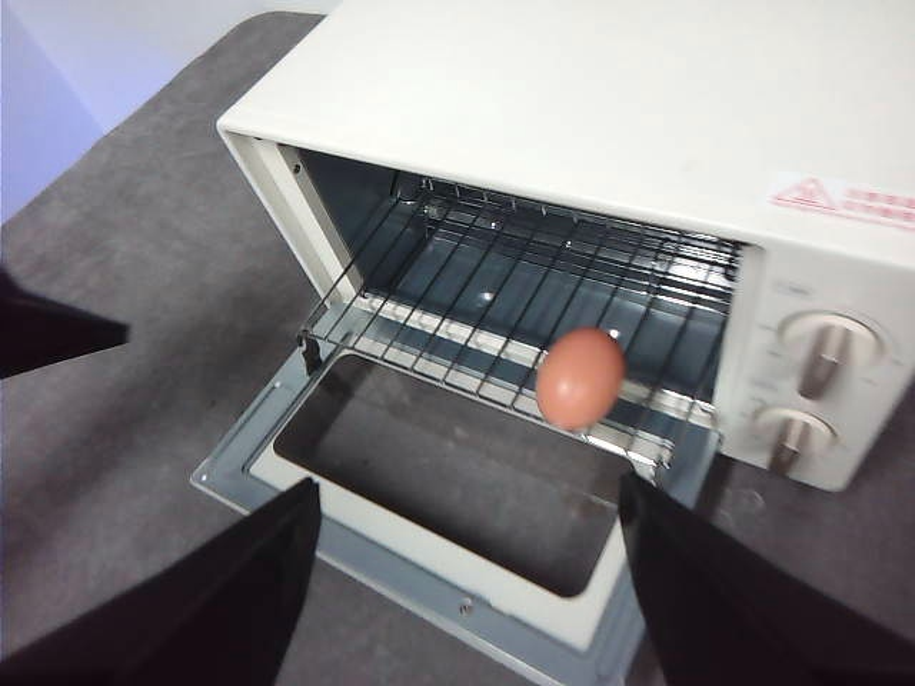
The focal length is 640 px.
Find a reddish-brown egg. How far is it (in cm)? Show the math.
Pixel: (582, 378)
Endpoints: (580, 327), (580, 432)
Span in pixels = 432 - 327 = 105 px
Physical span ~ 5.8 cm
Distance from the camera = focal length * physical span / span in pixels = 640 * 5.8 / 105 = 35.4 cm
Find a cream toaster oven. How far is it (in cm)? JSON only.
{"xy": [572, 100], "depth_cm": 30.4}
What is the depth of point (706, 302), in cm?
42.9
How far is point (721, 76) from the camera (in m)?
0.292
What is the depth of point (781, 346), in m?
0.276
